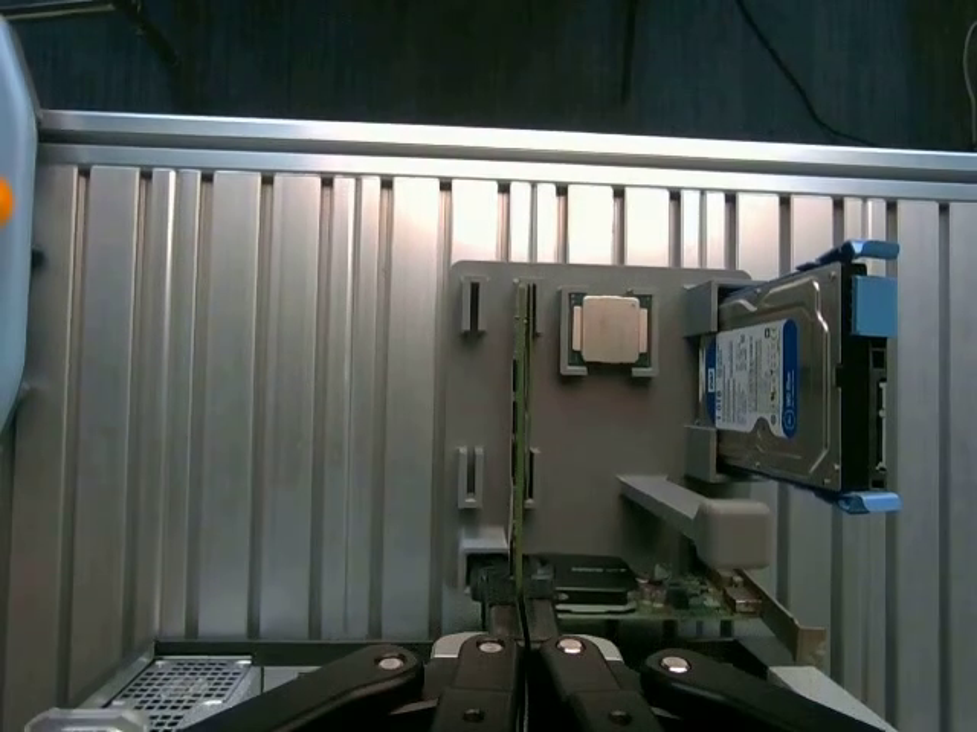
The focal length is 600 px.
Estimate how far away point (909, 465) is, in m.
0.42
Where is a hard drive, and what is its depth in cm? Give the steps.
Pixel: (796, 357)
Edges: (790, 480), (801, 271)
Span in pixels = √((801 - 790)² + (480 - 271)²) = 209 px
True span ≈ 10.2 cm
Depth = focal length × true span / span in pixels = 600 × 10.2 / 209 = 29.3 cm
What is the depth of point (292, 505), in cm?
39.4
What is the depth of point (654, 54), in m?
1.32
